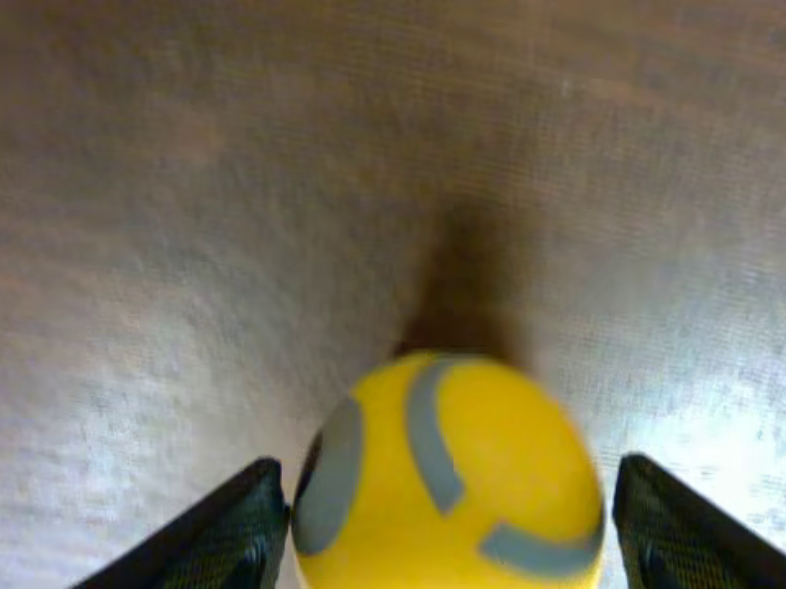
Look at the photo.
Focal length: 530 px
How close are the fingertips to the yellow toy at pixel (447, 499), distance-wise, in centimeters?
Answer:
1.3 centimeters, roughly.
